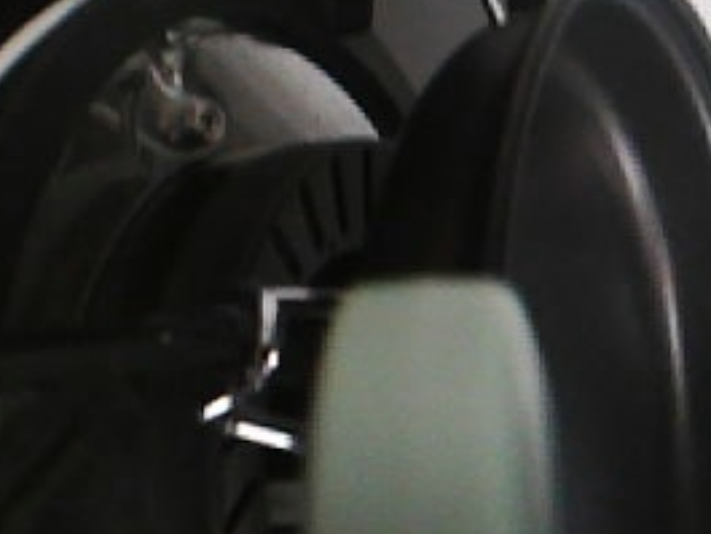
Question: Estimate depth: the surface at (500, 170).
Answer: 16.0 centimetres

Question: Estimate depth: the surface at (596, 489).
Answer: 26.6 centimetres

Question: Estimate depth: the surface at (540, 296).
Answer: 25.1 centimetres

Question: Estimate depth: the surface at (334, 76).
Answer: 27.4 centimetres

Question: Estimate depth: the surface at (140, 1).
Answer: 22.1 centimetres

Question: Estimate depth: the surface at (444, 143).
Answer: 16.7 centimetres

